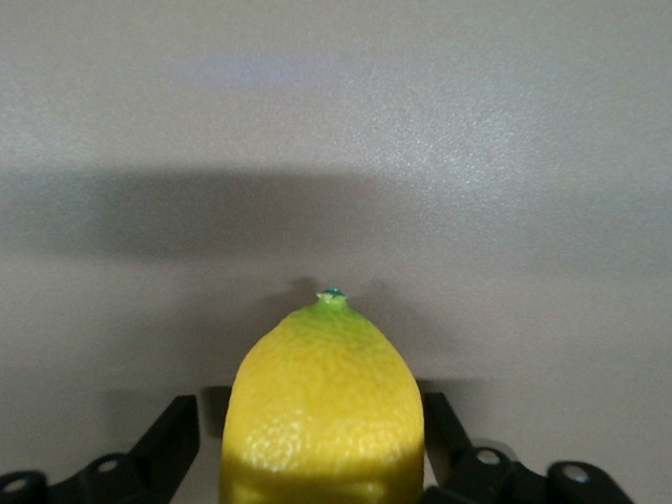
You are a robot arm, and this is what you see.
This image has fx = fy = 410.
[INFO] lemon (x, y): (322, 404)
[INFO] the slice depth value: Not in frame
